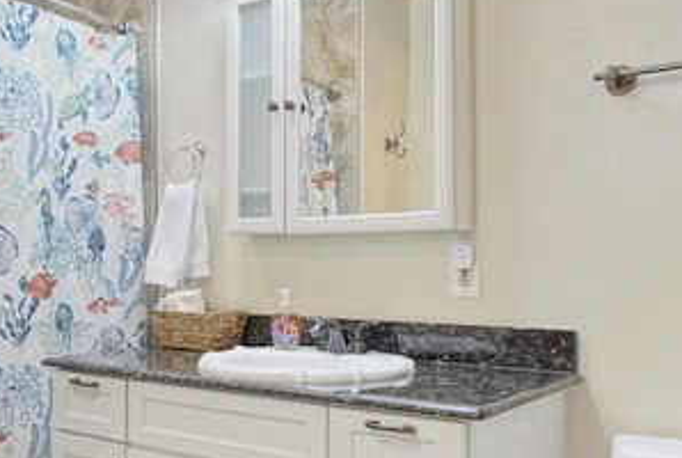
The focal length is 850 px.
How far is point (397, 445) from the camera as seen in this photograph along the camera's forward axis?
5.48ft

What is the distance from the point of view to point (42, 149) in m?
2.46

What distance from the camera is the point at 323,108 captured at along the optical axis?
2337 mm

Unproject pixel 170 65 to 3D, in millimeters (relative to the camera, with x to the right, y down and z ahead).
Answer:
(-566, -542, 2793)

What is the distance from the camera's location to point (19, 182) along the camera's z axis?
2386mm

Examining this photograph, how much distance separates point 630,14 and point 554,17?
6.9 inches

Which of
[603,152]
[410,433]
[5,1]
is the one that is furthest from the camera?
[5,1]

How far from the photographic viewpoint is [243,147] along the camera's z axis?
2.51 m

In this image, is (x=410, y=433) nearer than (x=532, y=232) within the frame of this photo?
Yes

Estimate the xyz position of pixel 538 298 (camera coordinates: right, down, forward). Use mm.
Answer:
(472, 167, 2064)

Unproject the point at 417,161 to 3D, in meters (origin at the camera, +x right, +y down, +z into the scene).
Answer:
(0.19, -0.17, 2.17)

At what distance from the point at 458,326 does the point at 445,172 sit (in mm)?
391

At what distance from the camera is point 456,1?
2.12m

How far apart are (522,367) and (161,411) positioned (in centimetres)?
88

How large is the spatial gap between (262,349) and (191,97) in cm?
88

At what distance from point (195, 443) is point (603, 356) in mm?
960

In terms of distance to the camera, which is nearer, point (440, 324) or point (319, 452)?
point (319, 452)

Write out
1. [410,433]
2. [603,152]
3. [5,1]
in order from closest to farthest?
[410,433], [603,152], [5,1]

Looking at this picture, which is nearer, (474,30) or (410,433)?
(410,433)

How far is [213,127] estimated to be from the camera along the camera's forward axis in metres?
2.68

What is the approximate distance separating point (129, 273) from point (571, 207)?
55.7 inches

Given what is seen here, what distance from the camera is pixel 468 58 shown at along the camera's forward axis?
7.05ft

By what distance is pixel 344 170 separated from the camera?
231 cm
